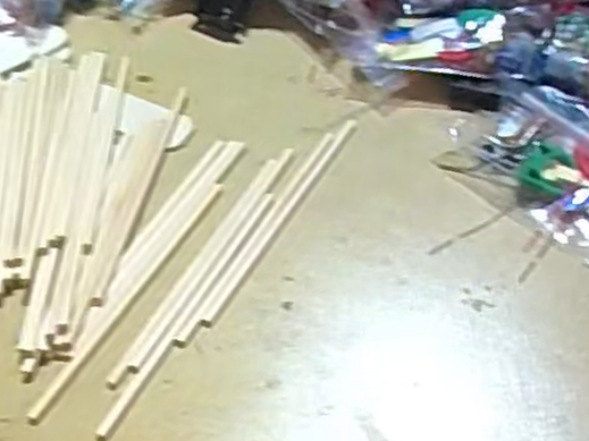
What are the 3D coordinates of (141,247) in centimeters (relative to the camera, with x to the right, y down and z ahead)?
(-7.7, 1.4, 41.8)

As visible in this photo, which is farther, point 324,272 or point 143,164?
point 143,164

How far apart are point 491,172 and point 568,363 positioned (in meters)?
0.117

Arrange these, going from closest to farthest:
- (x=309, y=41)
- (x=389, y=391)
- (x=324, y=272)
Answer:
(x=389, y=391)
(x=324, y=272)
(x=309, y=41)

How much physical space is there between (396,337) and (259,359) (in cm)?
6.6

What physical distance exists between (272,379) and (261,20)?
25.4 cm

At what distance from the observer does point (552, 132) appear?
428 millimetres

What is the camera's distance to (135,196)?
1.436 feet

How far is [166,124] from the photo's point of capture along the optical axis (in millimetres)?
472

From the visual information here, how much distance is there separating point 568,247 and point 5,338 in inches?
11.11

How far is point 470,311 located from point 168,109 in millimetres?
214

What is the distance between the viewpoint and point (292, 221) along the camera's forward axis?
426 millimetres

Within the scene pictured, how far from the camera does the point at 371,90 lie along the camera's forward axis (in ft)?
1.583

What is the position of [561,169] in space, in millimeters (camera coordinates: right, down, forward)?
(143, -27, 417)

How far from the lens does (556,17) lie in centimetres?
45.7

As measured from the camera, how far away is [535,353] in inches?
14.63

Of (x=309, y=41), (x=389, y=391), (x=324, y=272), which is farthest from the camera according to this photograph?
(x=309, y=41)

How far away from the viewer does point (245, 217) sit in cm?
43.0

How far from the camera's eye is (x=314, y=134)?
1.516ft

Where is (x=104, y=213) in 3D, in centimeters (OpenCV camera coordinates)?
(-9.8, -0.4, 42.9)

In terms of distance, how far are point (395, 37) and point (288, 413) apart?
0.775 ft

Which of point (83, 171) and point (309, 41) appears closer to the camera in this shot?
point (83, 171)
